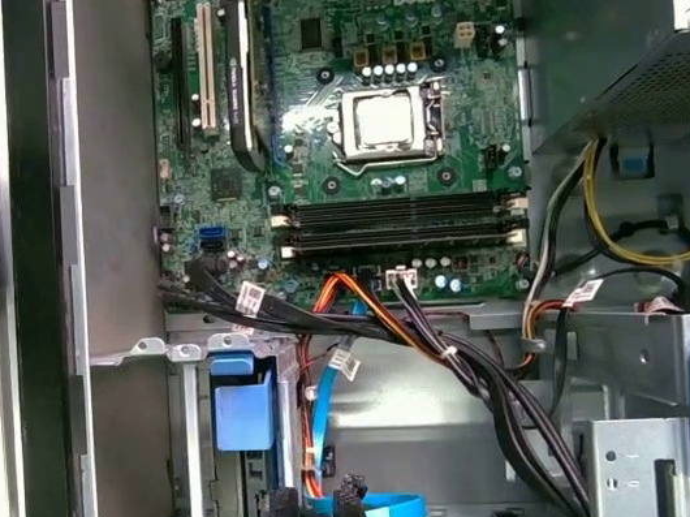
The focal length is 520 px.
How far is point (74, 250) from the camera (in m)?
0.205
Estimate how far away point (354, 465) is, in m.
0.358
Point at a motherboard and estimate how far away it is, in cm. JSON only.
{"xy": [339, 125], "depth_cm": 34.3}
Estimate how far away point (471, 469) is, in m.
0.349
